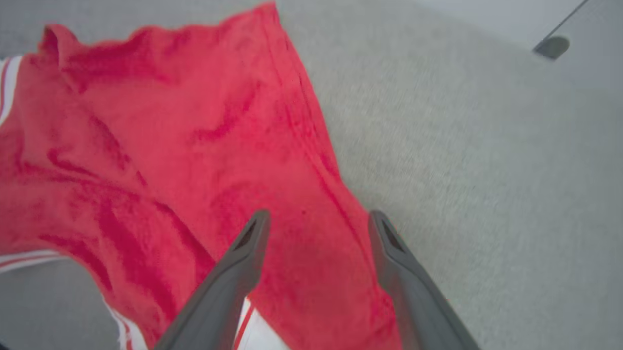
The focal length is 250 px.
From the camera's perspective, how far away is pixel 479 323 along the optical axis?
0.574ft

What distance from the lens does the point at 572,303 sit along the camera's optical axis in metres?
0.181

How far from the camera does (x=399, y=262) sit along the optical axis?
0.265 feet

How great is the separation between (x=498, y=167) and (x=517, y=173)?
0.018 metres

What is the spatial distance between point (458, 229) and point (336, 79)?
0.510 ft

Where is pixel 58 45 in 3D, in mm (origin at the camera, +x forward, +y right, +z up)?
(195, -205, 105)

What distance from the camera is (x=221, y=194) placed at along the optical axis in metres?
0.177

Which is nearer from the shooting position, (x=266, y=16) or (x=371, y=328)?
(x=371, y=328)

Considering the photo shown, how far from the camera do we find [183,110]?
0.192 meters

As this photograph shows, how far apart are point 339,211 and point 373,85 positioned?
0.367 ft

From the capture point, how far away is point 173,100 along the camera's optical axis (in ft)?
0.637

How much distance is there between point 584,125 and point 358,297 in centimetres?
27.2

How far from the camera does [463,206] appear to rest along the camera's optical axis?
0.637ft

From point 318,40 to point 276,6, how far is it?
0.178 feet

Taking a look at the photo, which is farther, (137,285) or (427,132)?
(427,132)

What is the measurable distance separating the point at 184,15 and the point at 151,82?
0.073 m

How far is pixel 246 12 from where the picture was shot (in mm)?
224

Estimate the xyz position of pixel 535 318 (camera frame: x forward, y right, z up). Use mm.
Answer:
(177, 166, -106)

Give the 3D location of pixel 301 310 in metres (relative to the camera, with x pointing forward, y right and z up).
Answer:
(0.174, -0.007, -0.094)

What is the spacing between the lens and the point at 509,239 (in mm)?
190
